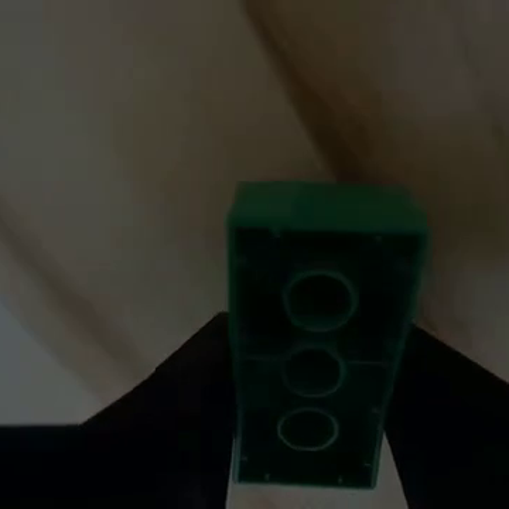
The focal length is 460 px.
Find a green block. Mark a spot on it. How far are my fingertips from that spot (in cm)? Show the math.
Where the fingertips would meet: pixel (314, 339), depth ≈ 11.0 cm
Green block: pixel (327, 239), depth ≈ 7.0 cm
Ahead = object depth - fingertip depth = 7.0 - 11.0 = -4.0 cm
Right of the fingertips ≈ -0.2 cm
Down from the fingertips ≈ -2.2 cm
Distance = sqrt(ahead^2 + right^2 + down^2) = sqrt((-4.0)^2 + (-0.2)^2 + (-2.2)^2) = 4.6 cm
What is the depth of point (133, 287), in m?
0.12
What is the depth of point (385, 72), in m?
0.09
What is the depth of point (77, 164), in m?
0.10
